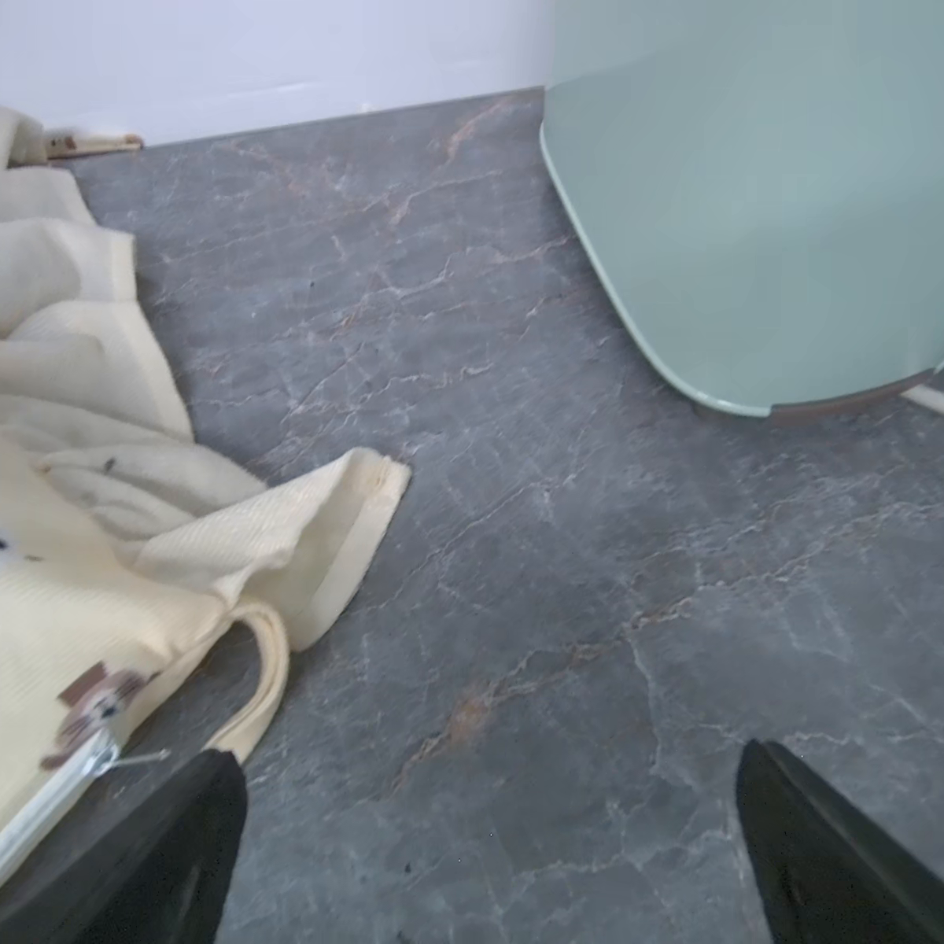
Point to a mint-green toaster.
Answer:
(813, 204)
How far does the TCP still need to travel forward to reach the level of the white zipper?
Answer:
~1.5 cm.
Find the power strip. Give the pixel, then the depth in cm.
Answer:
No power strip visible.
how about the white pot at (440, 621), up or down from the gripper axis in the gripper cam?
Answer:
Not found.
